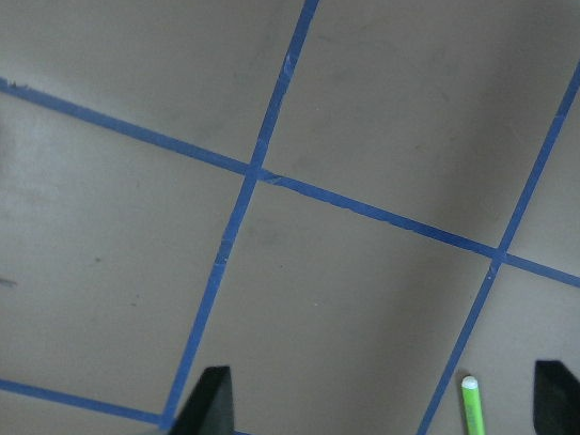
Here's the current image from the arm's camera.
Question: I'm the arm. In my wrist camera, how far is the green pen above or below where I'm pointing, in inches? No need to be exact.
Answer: down by 6 inches

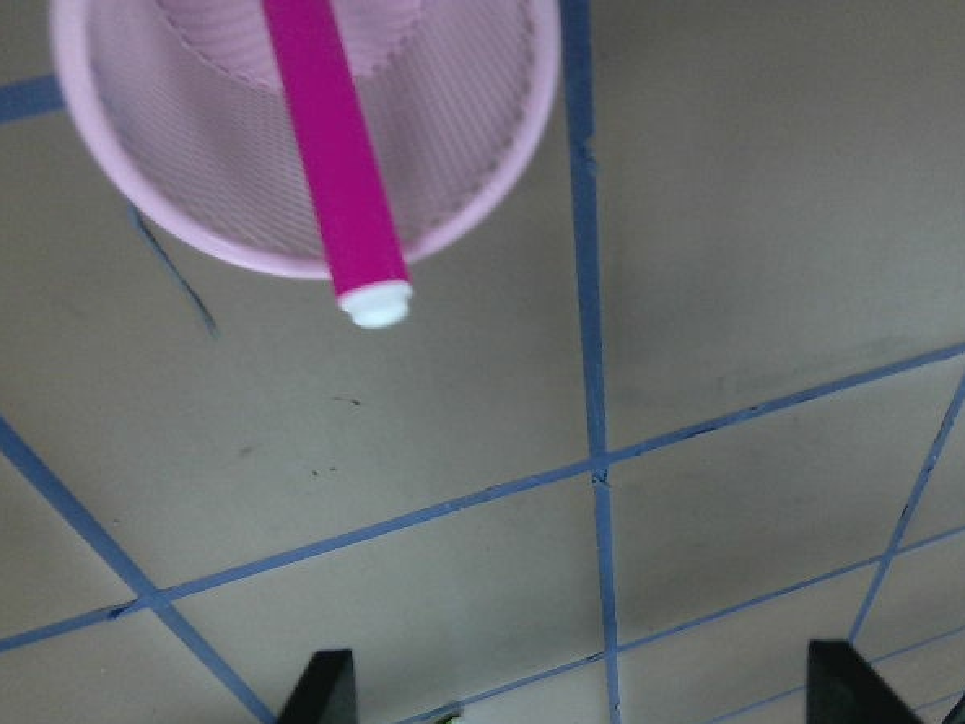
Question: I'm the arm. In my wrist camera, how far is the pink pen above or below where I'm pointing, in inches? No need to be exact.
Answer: up by 4 inches

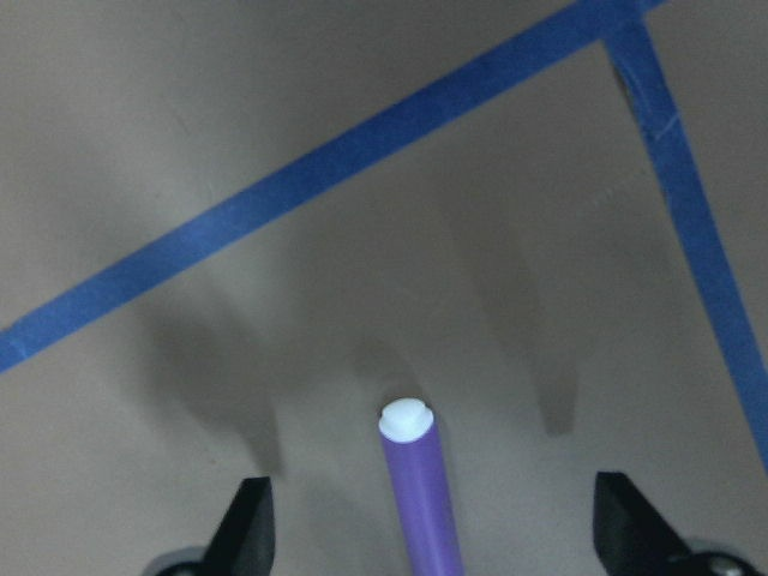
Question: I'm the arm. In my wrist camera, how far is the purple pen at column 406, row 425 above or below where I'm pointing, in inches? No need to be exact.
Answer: up by 1 inch

